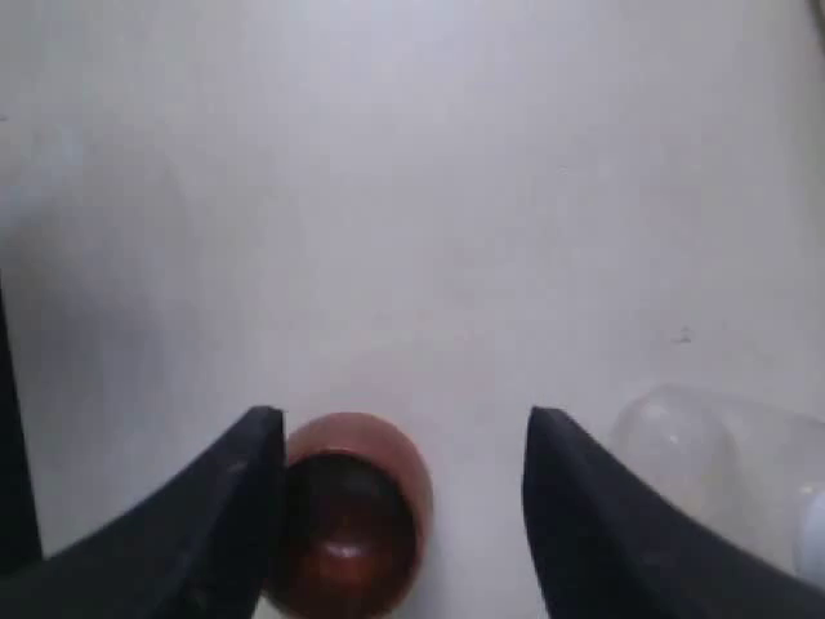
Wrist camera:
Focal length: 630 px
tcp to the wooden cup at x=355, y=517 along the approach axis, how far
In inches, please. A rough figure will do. 6 in
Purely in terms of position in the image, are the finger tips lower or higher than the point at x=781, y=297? lower
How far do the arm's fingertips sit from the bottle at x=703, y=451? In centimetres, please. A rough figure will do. 24 cm
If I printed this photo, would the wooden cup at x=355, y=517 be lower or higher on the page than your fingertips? lower
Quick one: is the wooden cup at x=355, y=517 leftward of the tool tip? yep
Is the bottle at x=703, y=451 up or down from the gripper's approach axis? down
